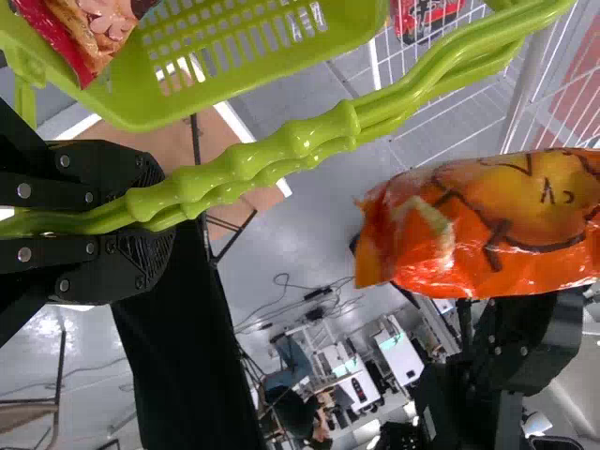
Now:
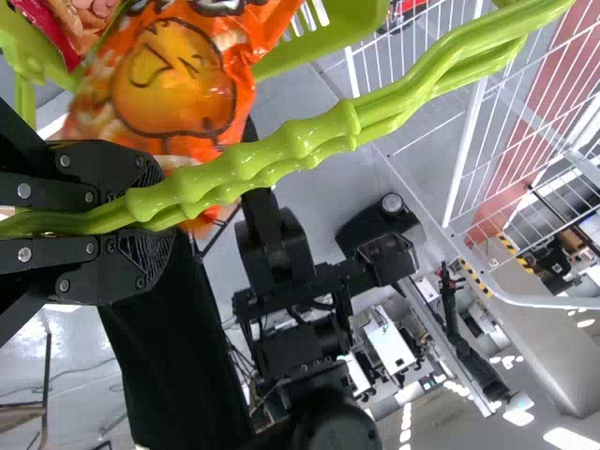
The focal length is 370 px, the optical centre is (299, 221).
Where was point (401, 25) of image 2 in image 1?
[430, 35]
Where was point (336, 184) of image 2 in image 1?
[352, 192]
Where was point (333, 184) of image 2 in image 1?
[349, 192]
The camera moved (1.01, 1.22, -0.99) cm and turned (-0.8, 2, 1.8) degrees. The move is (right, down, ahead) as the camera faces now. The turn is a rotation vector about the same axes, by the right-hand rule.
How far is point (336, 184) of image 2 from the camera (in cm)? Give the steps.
In image 1: (352, 192)
Lens distortion: small
Corrected for the turn = (352, 192) rotated by (0.8, -2, -1.8) degrees = (338, 185)
Disparity in x = 338 - 336 = 2 px, too small to triangulate
Depth ≈ 211.9 cm
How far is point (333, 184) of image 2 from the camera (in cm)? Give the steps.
In image 1: (349, 192)
Lens distortion: small
Corrected for the turn = (349, 192) rotated by (0.8, -2, -1.8) degrees = (335, 186)
Disparity in x = 335 - 333 = 2 px, too small to triangulate
Depth ≈ 210.9 cm
